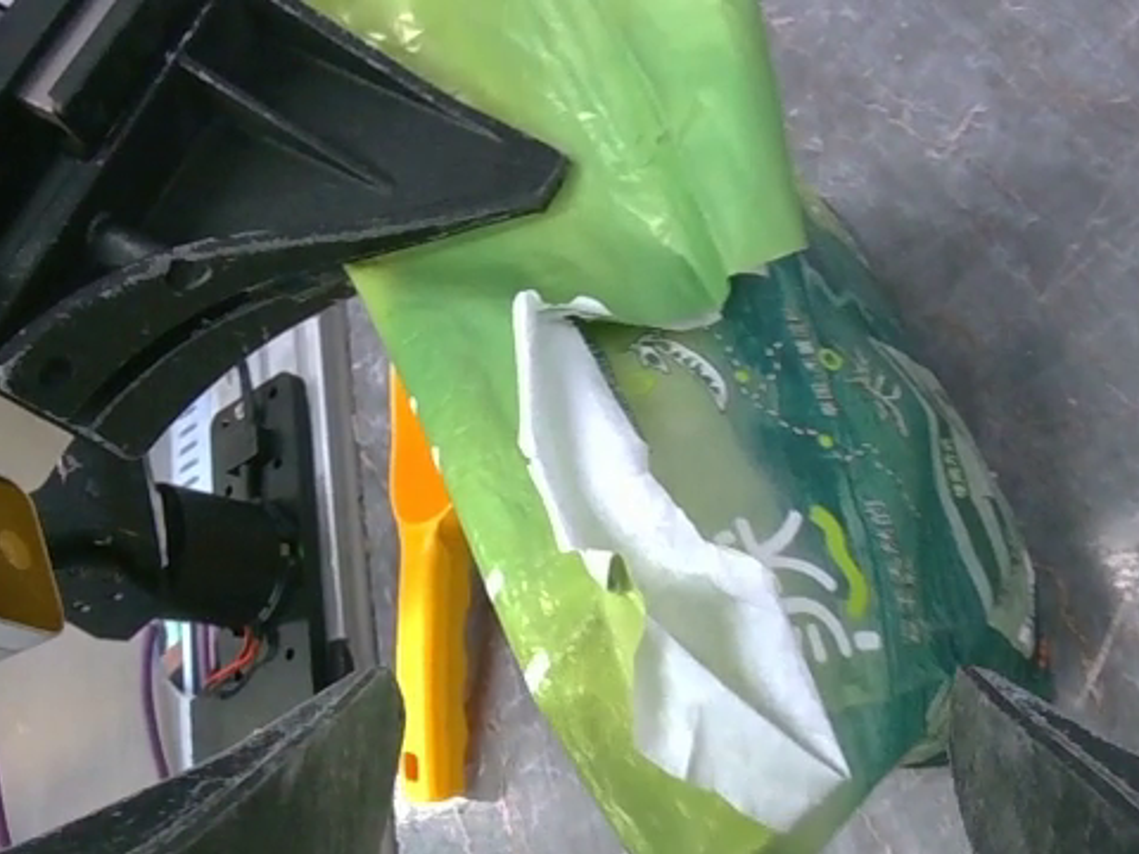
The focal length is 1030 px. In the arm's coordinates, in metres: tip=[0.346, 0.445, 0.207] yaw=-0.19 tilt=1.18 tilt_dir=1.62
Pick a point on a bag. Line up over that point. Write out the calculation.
Bag: pixel (729, 449)
Spot straight below the gripper: (746, 705)
Error right in the picture ~ -0.009 m
Error up in the picture ~ 0.050 m
Picture right, in the arm's axes = (cos(yaw), sin(yaw)) = (cos(-0.19), sin(-0.19)) = (0.982, -0.189)
Picture up, in the arm's axes = (-sin(yaw), cos(yaw)) = (0.189, 0.982)
Move = error right * picture right + error up * picture up = -0.009 * (0.982, -0.189) + 0.050 * (0.189, 0.982) = (0.001, 0.051) m
New position = tip + move = (0.346, 0.445) + (0.001, 0.051) = (0.347, 0.496) m
Length of the move = sqrt(0.001**2 + 0.051**2) = 0.051 m
Already lined up (within 0.02 m)? 0.051 >= 0.02, so no
